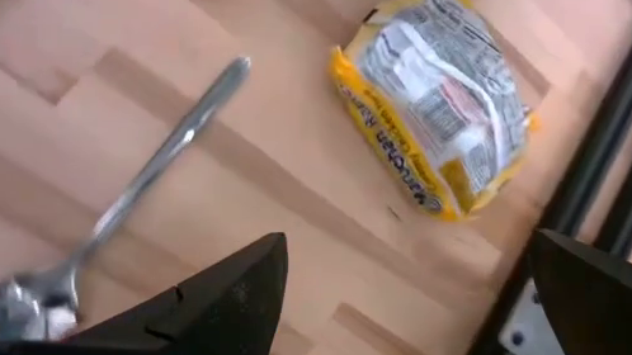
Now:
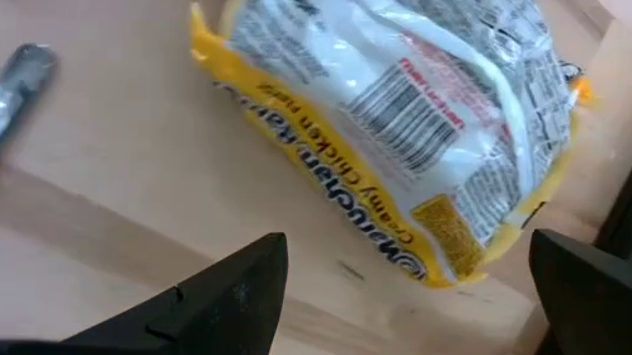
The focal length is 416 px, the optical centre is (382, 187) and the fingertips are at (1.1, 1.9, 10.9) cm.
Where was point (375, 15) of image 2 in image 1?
[427, 62]
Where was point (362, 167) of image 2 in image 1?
[412, 142]
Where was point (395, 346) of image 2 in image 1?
[416, 267]
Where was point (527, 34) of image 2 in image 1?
[503, 81]
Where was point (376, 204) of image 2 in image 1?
[417, 164]
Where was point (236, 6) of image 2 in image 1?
[358, 50]
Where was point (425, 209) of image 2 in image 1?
[446, 165]
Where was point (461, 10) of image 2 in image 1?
[470, 65]
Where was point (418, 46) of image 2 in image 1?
[448, 79]
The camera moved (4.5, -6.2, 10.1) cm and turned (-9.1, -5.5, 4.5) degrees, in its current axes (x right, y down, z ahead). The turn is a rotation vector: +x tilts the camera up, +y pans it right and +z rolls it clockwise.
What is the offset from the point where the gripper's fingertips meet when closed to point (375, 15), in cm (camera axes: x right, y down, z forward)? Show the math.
Match in image 1: (427, 62)
Lens distortion: small
Corrected for the turn = (427, 62) rotated by (9.1, 5.5, -4.5) degrees = (459, -22)
Parallax in x = 459 - 375 = 84 px
Pixels from centre = 459 - 382 = 77 px
Depth = (focal length * move right - pixels from centre * move ahead) / parallax = (416 * 4.5 - 77 * 10.1) / 84 = (1872 - 777.7) / 84 = 1094.3 / 84 = 13.0 cm
Right of the camera = (x - centre x) * depth / focal length = (375 - 382) * 13.0 / 416 = -0.2 cm
Down from the camera = (y - centre y) * depth / focal length = (15 - 187) * 13.0 / 416 = -5.4 cm
From the fingertips = (right, down, depth) - fingertips = (-0.2, -5.4, 13.0) - (1.1, 1.9, 10.9) = (-1.3, -7.3, 2.1) cm
Between the fingers? no
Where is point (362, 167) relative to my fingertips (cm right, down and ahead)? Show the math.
Match in image 1: (412, 142)
Lens distortion: small
Corrected for the turn = (412, 142) rotated by (9.1, 5.5, -4.5) degrees = (448, 69)
Parallax in y = 69 - 167 = -98 px
Pixels from centre = 69 - 187 = -118 px
Depth = (focal length * move down - pixels from centre * move ahead) / parallax = (416 * (-6.2) - (-118) * 10.1) / (-98) = (-2579.2 - (-1191.8)) / (-98) = -1387.4 / (-98) = 14.2 cm
Right of the camera = (x - centre x) * depth / focal length = (362 - 382) * 14.2 / 416 = -0.7 cm
Down from the camera = (y - centre y) * depth / focal length = (167 - 187) * 14.2 / 416 = -0.7 cm
From the fingertips = (right, down, depth) - fingertips = (-0.7, -0.7, 14.2) - (1.1, 1.9, 10.9) = (-1.8, -2.6, 3.3) cm
Between the fingers? no
